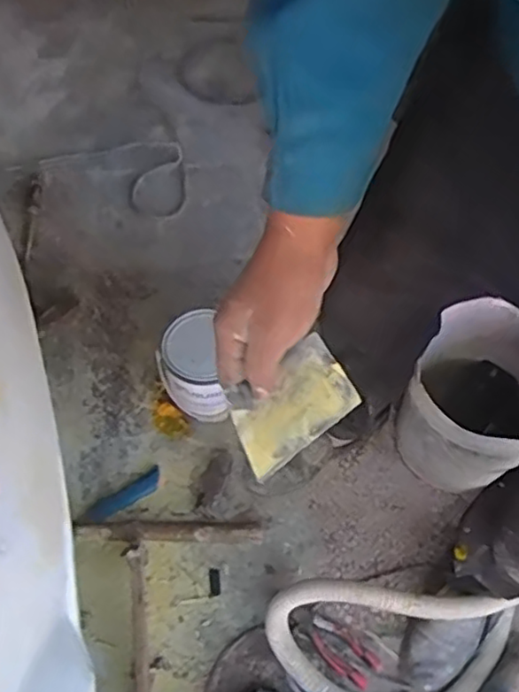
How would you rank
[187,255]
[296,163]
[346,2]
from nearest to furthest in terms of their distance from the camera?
[346,2] → [296,163] → [187,255]

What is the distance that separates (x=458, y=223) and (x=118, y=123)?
3.912 feet

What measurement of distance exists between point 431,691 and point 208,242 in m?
0.967

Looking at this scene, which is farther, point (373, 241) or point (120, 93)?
point (120, 93)

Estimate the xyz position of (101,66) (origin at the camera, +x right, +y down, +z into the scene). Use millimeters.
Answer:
(-392, -694, 1744)

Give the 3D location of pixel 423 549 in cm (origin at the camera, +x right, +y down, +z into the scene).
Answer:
(28.4, 35.2, 108.4)

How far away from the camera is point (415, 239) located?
675 mm

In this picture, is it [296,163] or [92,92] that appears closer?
[296,163]

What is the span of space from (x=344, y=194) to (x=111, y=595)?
830 millimetres

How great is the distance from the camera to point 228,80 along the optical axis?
5.380ft

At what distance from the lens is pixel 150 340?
4.352ft

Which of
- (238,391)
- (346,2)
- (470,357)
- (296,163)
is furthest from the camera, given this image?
(470,357)

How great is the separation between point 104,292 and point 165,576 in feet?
1.939

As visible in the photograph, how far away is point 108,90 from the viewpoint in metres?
1.692

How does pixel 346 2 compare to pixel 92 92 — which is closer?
pixel 346 2

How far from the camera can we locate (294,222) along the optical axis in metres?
0.473

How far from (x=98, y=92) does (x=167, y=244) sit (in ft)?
1.688

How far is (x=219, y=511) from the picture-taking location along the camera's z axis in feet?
3.650

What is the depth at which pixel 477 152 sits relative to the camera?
0.569m

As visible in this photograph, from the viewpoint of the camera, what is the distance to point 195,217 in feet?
4.848

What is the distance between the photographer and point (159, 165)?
5.078ft

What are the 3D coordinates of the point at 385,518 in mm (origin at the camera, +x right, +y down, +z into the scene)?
(222, 303, 1114)

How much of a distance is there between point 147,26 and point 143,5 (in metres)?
0.076
